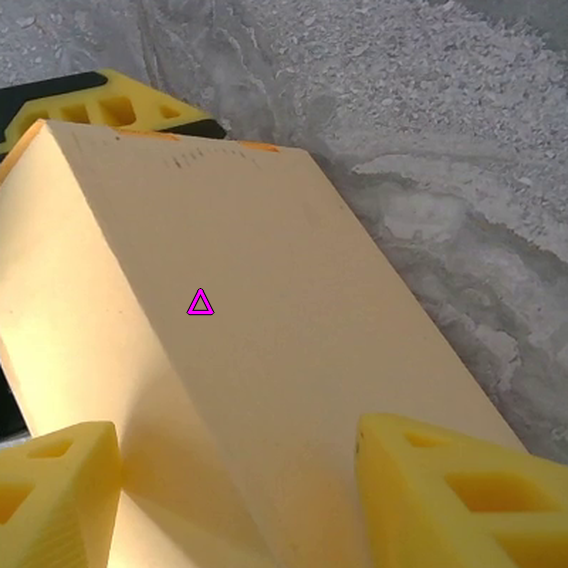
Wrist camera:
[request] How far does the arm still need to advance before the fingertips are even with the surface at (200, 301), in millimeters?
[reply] 19 mm
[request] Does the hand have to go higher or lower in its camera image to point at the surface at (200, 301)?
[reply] up
